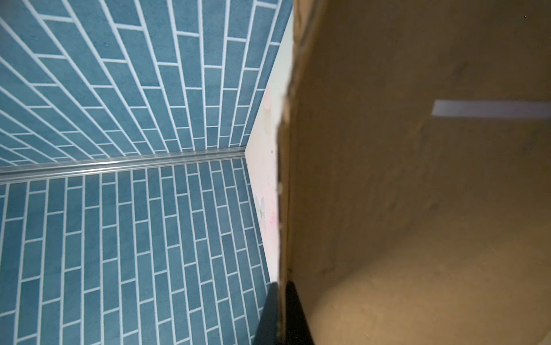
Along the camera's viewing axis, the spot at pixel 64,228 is 54.7 centimeters out.
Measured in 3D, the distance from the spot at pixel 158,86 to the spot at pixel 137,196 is 38.0 centimeters.
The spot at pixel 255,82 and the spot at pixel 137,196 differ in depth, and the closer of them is the spot at pixel 255,82.
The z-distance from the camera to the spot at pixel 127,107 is 44.3 centimeters.
